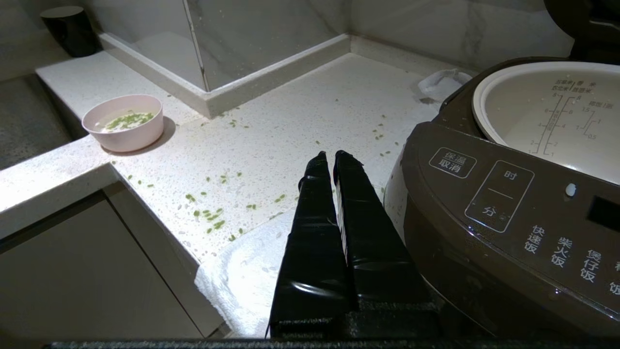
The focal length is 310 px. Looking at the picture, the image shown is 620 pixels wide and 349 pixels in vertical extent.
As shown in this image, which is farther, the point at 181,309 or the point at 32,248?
the point at 181,309

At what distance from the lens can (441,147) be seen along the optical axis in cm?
18.7

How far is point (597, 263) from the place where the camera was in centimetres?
12.8

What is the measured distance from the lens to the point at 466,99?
0.302 metres

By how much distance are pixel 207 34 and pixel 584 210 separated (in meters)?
0.531

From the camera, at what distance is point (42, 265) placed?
50.5cm

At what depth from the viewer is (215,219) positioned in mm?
403

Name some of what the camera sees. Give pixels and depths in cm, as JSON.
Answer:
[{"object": "rice cooker", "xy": [489, 209], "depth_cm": 15.3}, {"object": "white towel", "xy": [242, 271], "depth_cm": 34.2}]

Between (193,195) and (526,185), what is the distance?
39.0cm

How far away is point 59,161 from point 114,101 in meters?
0.130

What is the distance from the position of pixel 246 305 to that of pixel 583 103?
0.416 meters

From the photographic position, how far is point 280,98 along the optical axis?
2.059ft

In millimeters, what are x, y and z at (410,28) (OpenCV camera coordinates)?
(223, -321, 675)

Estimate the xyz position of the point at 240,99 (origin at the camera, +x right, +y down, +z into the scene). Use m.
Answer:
(-0.133, -0.149, 0.605)

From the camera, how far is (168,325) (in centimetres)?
82.7

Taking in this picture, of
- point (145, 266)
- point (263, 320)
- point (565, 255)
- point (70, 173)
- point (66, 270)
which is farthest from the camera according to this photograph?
point (145, 266)

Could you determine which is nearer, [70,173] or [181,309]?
[70,173]

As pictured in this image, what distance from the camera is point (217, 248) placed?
37.1 centimetres
